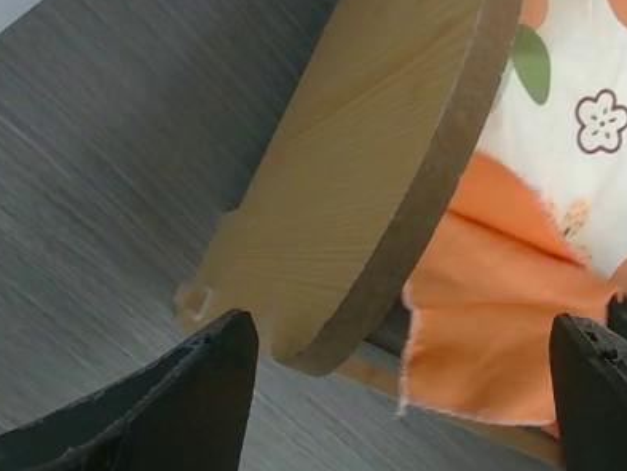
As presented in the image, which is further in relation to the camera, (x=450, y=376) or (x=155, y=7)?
(x=155, y=7)

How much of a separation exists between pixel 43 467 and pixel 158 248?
301mm

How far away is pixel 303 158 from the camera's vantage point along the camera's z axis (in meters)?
0.247

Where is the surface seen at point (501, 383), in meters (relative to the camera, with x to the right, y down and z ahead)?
(0.071, 0.056, 0.249)

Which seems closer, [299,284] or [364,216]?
[364,216]

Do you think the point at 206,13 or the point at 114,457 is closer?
the point at 114,457

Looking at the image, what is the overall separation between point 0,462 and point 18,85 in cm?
31.2

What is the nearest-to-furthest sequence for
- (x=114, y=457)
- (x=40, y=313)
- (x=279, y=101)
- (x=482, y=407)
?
(x=114, y=457) → (x=482, y=407) → (x=40, y=313) → (x=279, y=101)

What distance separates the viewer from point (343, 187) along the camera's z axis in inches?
7.10

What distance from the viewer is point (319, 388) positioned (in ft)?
1.280

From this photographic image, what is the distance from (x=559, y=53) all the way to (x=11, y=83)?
257 millimetres

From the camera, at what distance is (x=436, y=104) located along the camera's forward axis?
0.141 metres

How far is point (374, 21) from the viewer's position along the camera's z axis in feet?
0.809

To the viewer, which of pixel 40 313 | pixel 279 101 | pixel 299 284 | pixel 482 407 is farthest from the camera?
pixel 279 101

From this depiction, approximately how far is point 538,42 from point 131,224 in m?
0.221

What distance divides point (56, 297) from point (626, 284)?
0.874 feet

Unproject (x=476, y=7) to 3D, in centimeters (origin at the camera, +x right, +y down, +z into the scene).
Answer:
(3.5, -4.9, 14.5)

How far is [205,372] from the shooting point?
0.389ft

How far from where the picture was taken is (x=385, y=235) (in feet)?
0.446

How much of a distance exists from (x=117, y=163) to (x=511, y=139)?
0.207 meters

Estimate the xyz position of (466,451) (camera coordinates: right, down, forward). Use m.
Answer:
(0.095, 0.133, 0.413)

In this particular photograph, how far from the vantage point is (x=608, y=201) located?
0.838ft

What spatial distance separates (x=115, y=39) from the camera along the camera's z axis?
367 millimetres
